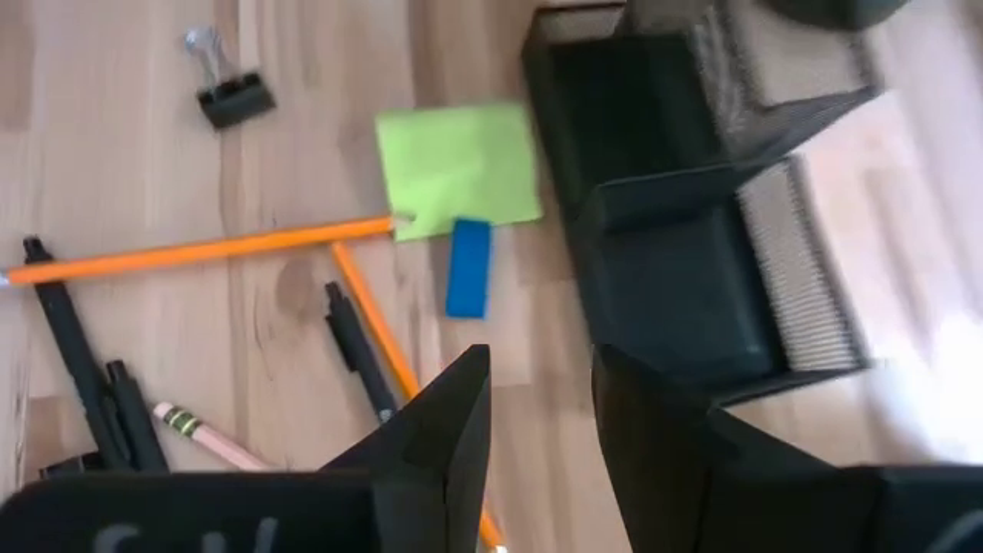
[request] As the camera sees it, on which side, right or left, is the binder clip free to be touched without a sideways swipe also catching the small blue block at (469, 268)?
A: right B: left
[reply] B
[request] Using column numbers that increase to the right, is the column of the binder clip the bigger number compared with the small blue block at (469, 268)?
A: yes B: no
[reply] B
